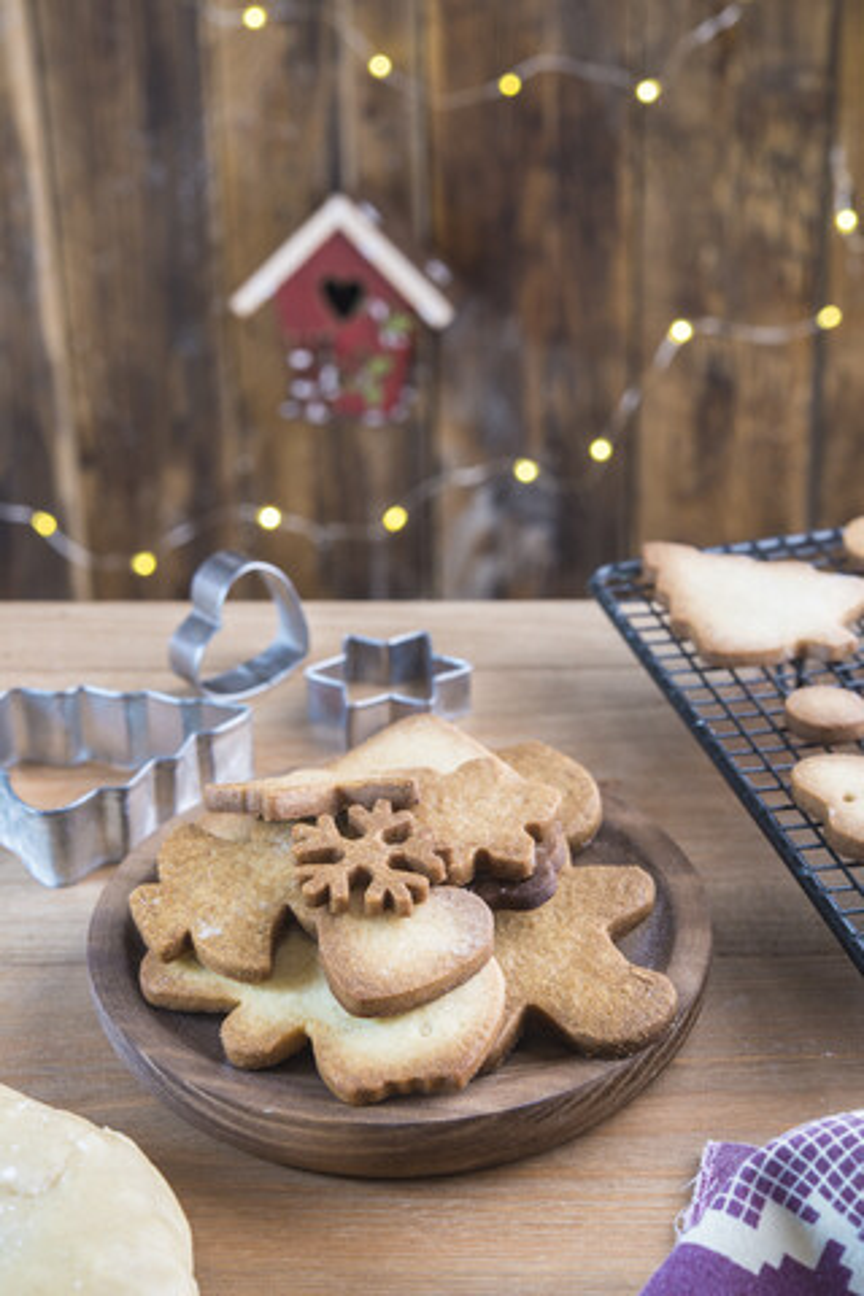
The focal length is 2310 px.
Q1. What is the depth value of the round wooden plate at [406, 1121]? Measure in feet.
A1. approximately 2.3 feet

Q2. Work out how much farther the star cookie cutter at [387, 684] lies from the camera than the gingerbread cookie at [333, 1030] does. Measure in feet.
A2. approximately 1.0 feet

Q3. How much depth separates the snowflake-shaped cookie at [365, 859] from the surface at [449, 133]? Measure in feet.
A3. approximately 2.5 feet

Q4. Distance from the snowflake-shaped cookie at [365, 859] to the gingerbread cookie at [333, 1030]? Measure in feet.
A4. approximately 0.2 feet

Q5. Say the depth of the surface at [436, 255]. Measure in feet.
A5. approximately 5.0 feet

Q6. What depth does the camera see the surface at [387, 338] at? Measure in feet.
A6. approximately 5.0 feet

